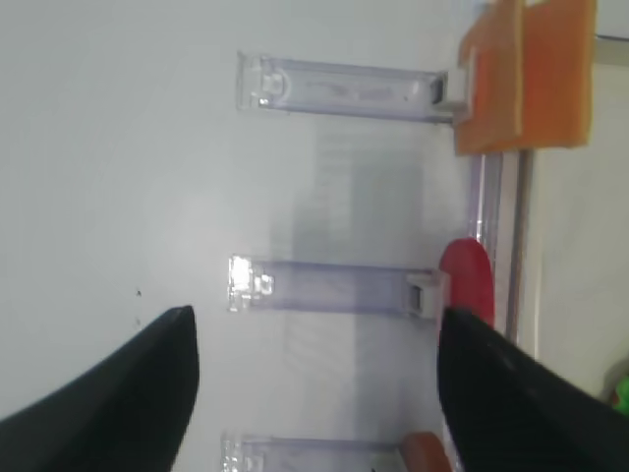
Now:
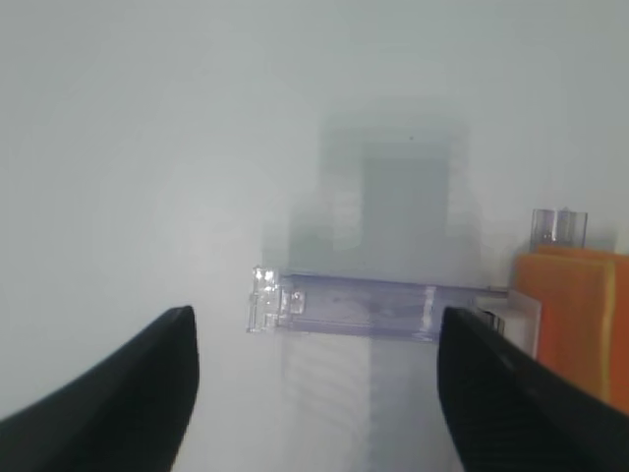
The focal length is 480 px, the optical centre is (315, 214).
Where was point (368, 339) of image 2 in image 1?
[342, 119]
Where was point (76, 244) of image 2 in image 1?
[86, 31]
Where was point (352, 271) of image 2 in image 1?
[328, 59]
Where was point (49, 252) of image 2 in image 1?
[62, 38]
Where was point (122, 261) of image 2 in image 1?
[127, 46]
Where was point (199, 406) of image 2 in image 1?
[197, 176]
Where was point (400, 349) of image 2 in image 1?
[370, 128]
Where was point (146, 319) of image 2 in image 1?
[150, 99]
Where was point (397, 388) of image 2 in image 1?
[368, 162]
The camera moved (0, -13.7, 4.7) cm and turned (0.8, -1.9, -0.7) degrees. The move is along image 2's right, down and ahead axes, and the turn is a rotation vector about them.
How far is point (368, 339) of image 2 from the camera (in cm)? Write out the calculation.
Same point in image 1: (342, 119)
Lens distortion: small
With the camera's turn undone = (342, 119) rotated by (-0.8, 1.9, 0.7) degrees = (359, 126)
Disparity in y = 126 - 339 = -213 px
Pixels from centre = 126 - 214 = -88 px
Depth = (focal length * move down - pixels from centre * move ahead) / disparity = (480 * (-13.7) - (-88) * 4.7) / (-213) = (-6576 - (-413.6)) / (-213) = -6162.4 / (-213) = 28.9 cm
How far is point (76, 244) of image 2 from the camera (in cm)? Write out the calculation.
Same point in image 1: (86, 31)
Lens distortion: small
With the camera's turn undone = (86, 31) rotated by (-0.8, 1.9, 0.7) degrees = (109, 39)
Disparity in y = 39 - 244 = -205 px
Pixels from centre = 39 - 214 = -175 px
Depth = (focal length * move down - pixels from centre * move ahead) / disparity = (480 * (-13.7) - (-175) * 4.7) / (-205) = (-6576 - (-822.5)) / (-205) = -5753.5 / (-205) = 28.1 cm
